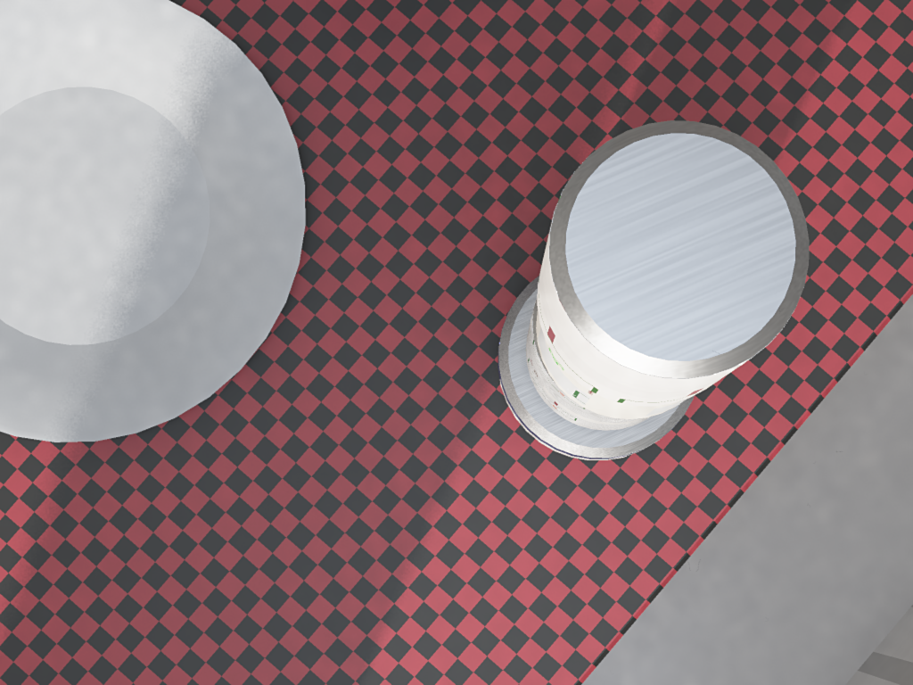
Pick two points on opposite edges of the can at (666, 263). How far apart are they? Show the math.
Real size ≈ 6.5 cm
Opposite edges: (549, 237), (801, 294)
Size in the image = √((801 - 549)² + (294 - 237)²) = 258 px
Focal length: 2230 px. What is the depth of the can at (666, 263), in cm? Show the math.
Depth = focal length · real size / size in the image = 2230 · 6.5 / 258 = 56.2 cm
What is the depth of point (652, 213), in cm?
56.2
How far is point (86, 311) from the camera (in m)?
0.961
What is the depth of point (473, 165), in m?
0.969
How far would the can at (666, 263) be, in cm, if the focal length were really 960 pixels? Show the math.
Depth = focal length · real size / size in the image = 960 · 6.5 / 258 = 24.2 cm
